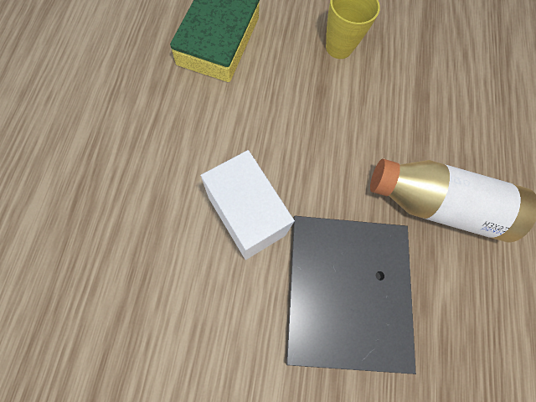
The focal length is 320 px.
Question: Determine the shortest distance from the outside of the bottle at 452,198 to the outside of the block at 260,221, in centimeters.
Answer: 8.1

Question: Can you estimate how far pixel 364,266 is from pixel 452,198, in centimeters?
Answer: 8.7

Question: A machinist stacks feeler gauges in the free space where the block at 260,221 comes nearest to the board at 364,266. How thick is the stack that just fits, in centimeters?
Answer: 0.5

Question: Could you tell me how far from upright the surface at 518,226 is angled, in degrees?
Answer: 44

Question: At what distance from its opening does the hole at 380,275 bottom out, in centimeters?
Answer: 0.8

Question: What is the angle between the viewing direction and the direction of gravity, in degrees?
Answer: 18

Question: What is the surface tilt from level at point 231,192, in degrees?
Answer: 0

